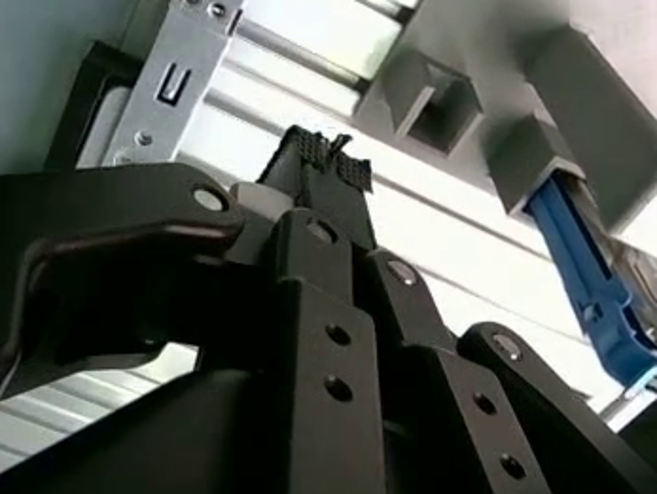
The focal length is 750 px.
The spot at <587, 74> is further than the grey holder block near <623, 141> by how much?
0.049 metres
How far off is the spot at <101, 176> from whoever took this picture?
0.104 metres
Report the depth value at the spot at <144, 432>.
0.075 metres
